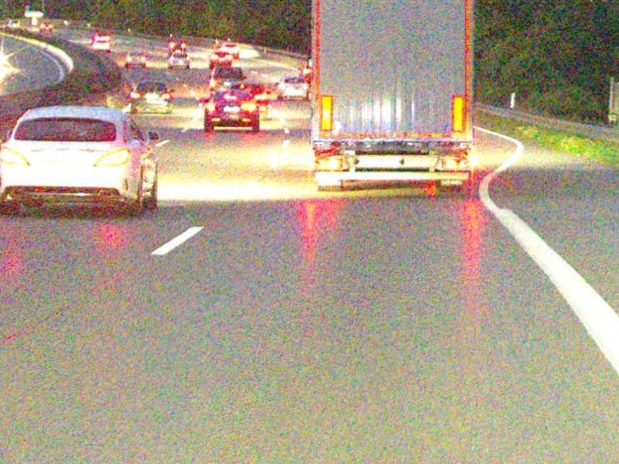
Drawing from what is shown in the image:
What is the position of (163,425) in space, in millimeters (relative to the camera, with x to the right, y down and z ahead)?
(-694, 915, 14453)

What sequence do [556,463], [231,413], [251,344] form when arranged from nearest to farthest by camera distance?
[556,463] < [231,413] < [251,344]

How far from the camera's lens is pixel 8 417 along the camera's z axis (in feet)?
48.6

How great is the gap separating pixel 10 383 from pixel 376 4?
29.8 meters

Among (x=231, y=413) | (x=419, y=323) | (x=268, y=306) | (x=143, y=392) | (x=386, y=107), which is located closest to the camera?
(x=231, y=413)

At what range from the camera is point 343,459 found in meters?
13.1

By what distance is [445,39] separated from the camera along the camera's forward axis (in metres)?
46.0

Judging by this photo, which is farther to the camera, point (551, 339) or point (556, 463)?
point (551, 339)

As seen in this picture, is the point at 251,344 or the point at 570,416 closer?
the point at 570,416

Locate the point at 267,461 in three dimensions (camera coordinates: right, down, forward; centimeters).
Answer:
(-18, 98, 1299)

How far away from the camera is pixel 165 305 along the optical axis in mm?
22879

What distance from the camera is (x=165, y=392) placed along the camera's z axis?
53.2 ft

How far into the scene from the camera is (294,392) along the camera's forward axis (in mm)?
16119

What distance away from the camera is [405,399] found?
616 inches

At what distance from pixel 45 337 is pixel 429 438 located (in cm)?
620

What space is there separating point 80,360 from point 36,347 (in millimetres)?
903

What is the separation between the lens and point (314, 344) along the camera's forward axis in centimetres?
1917

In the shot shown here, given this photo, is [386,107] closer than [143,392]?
No

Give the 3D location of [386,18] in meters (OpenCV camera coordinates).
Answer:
(1.16, -3.23, 46.02)

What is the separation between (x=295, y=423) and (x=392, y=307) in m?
8.18

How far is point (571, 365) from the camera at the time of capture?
1759 centimetres

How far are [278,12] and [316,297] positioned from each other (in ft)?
73.6

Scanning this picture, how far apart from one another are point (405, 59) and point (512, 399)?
30.6 m
